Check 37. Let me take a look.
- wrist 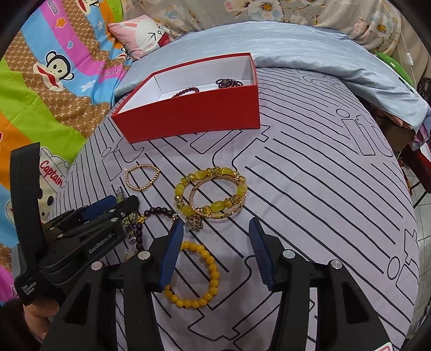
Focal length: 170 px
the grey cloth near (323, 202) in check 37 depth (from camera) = 14.3 cm
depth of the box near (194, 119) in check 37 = 21.4 cm
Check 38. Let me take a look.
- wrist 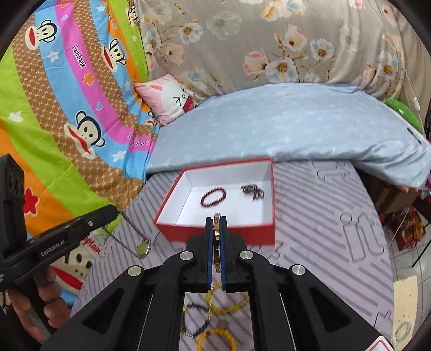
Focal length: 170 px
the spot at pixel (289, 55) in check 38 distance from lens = 75.0 cm
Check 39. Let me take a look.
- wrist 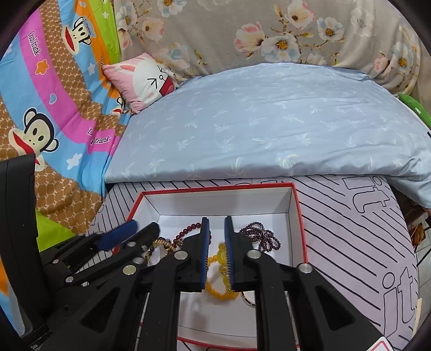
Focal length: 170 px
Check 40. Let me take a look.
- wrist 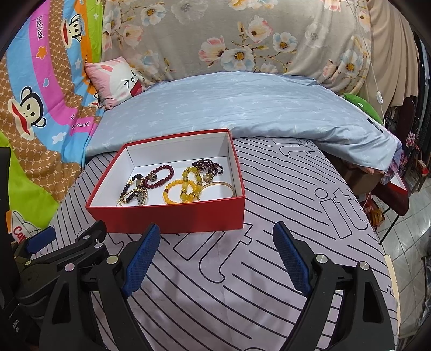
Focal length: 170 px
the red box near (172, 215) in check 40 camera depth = 19.6 cm
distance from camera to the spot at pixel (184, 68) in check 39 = 83.5 cm
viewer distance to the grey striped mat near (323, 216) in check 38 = 27.1 cm
